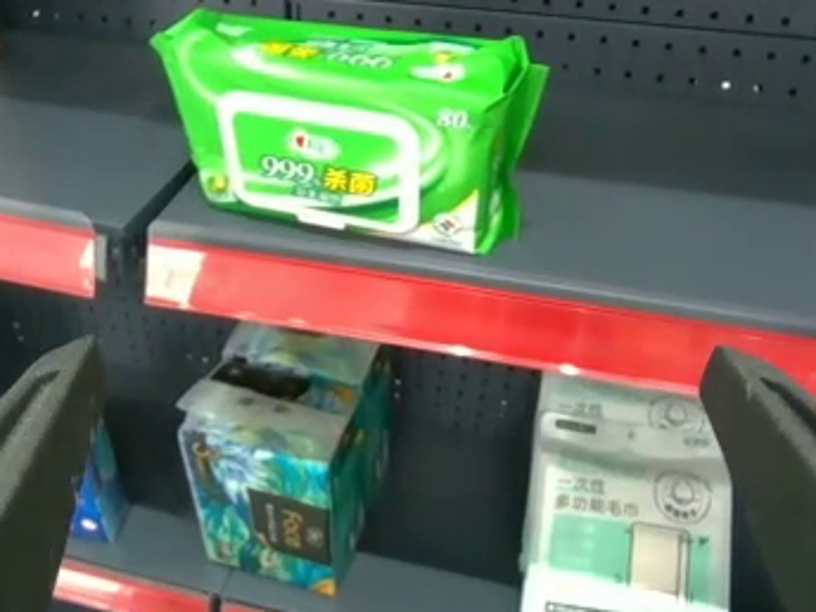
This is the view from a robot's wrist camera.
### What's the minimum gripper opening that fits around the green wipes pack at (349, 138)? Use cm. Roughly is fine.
about 11 cm

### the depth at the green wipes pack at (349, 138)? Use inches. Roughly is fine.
about 15 in

